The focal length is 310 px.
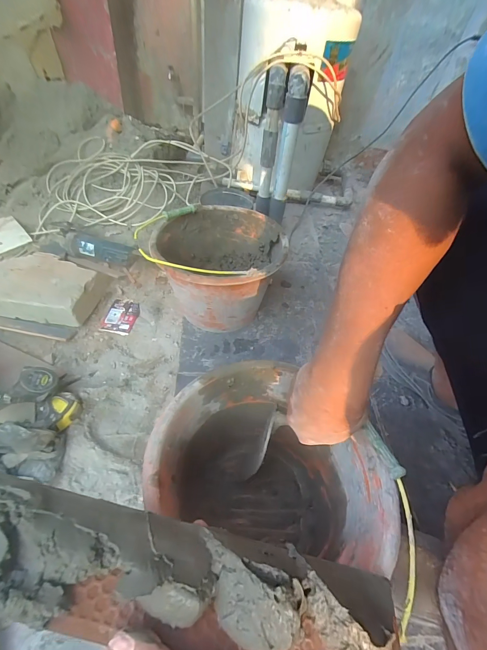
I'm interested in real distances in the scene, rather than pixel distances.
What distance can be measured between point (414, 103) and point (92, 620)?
5.017 feet

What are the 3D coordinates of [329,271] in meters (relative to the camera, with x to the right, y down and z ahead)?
(0.251, -0.156, 0.910)

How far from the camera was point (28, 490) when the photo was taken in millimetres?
257

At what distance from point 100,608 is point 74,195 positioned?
1.341 m

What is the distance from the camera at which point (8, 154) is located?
136.5cm

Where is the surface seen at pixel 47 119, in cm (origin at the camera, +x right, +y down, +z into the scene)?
(-86.7, -90.8, 137.8)

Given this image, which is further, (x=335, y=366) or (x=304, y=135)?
(x=304, y=135)

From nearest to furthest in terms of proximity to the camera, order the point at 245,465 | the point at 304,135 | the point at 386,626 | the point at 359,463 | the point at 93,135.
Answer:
1. the point at 386,626
2. the point at 359,463
3. the point at 245,465
4. the point at 304,135
5. the point at 93,135

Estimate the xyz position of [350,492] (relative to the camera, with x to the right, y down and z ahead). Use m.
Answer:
(0.137, 0.215, 0.400)

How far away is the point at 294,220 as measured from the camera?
1.193m

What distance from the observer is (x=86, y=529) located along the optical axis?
242mm

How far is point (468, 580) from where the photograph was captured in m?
0.141

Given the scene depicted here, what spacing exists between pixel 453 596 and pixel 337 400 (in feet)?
0.460

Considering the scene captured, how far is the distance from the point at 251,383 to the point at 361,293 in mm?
235

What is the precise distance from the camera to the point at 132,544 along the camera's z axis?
241 millimetres

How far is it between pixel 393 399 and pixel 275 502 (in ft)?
1.043

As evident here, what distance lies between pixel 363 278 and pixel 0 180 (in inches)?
67.03

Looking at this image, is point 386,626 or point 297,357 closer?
point 386,626

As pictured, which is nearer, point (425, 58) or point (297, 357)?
point (297, 357)

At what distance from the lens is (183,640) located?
222 mm

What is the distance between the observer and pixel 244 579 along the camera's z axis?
23.1 cm

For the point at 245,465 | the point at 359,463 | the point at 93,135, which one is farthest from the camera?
the point at 93,135

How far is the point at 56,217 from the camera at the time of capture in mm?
1203
